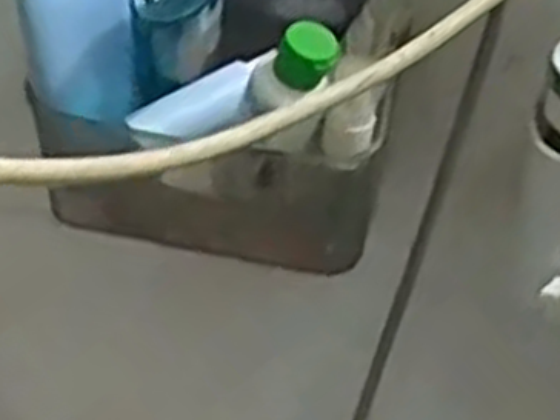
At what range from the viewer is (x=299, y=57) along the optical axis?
0.501 metres

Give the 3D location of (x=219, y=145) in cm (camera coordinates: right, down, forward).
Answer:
(-1.9, -2.0, 36.1)

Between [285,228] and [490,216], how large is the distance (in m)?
0.095

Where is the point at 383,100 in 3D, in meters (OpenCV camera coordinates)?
(0.045, -0.048, 0.529)

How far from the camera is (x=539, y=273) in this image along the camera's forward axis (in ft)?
1.841

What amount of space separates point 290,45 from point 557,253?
0.521 ft

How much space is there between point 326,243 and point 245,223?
4.0cm

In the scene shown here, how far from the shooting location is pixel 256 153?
20.91 inches

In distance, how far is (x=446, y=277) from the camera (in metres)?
0.582

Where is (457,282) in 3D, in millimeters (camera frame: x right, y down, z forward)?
(84, 35, 580)

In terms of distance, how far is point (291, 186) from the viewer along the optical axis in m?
0.536

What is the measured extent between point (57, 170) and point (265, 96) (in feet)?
0.670

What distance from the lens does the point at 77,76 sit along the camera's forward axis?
1.785 ft

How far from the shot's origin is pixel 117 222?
0.580 meters

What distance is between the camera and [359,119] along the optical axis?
0.522m

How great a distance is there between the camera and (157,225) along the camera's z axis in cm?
57.5
